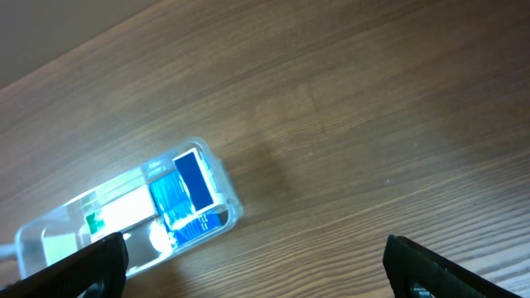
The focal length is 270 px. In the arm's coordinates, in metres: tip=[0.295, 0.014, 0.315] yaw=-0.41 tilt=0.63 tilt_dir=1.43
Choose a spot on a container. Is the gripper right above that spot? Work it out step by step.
Container: pixel (168, 203)
Spot straight below the gripper: (302, 207)
Error right in the image ≈ -0.205 m
Error up in the image ≈ 0.003 m
Image right, in the arm's axes = (cos(yaw), sin(yaw)) = (cos(-0.41), sin(-0.41)) = (0.917, -0.399)
Image up, in the arm's axes = (-sin(yaw), cos(yaw)) = (0.399, 0.917)
Move = error right * image right + error up * image up = -0.205 * (0.917, -0.399) + 0.003 * (0.399, 0.917) = (-0.187, 0.085) m
New position = tip + move = (0.295, 0.014) + (-0.187, 0.085) = (0.108, 0.099) m
Distance to move = sqrt((-0.187)^2 + 0.085^2) = 0.205 m
Lined up (within 0.02 m)? 0.205 >= 0.02, so no
